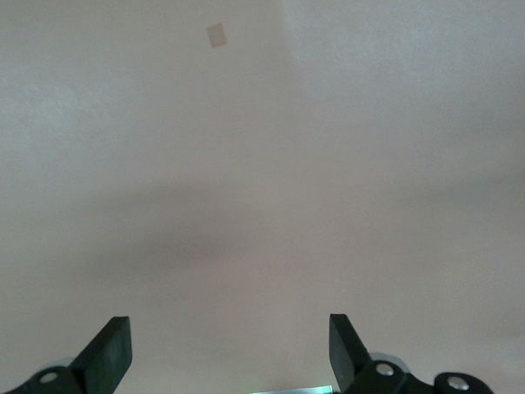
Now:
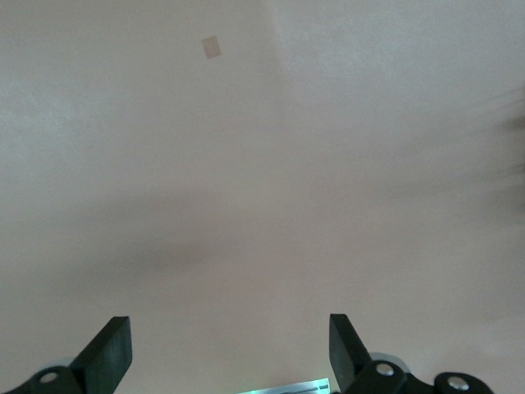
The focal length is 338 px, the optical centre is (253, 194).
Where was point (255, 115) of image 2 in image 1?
[262, 108]
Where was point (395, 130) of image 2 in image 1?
[412, 127]
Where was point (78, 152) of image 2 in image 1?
[80, 143]
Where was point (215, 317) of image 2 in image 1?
[215, 316]
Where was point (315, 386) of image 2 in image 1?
[319, 393]
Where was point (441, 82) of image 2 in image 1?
[466, 75]
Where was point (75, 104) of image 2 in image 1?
[77, 94]
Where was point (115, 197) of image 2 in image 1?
[116, 189]
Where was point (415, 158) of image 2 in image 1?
[433, 158]
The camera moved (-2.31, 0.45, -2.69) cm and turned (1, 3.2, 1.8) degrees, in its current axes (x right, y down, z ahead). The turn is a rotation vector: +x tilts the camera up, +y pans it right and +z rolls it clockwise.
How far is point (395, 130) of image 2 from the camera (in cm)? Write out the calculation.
Same point in image 1: (412, 127)
Lens distortion: small
With the camera's turn undone = (412, 127) rotated by (-1, -3.2, -1.8) degrees = (387, 130)
Shift in x = 387 - 395 = -8 px, too small to triangulate
Depth ≈ 56.0 cm
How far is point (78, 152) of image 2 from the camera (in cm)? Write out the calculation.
Same point in image 1: (80, 143)
Lens distortion: small
With the camera's turn undone = (80, 143) rotated by (-1, -3.2, -1.8) degrees = (54, 153)
Shift in x = 54 - 78 = -24 px
Pixels from centre = 54 - 253 = -199 px
Depth = (focal length * move right - pixels from centre * move ahead) / shift = (338 * (-2.31) - (-199) * (-2.69)) / (-24) = (-780.78 - 535.31) / (-24) = -1316.09 / (-24) = 54.8 cm
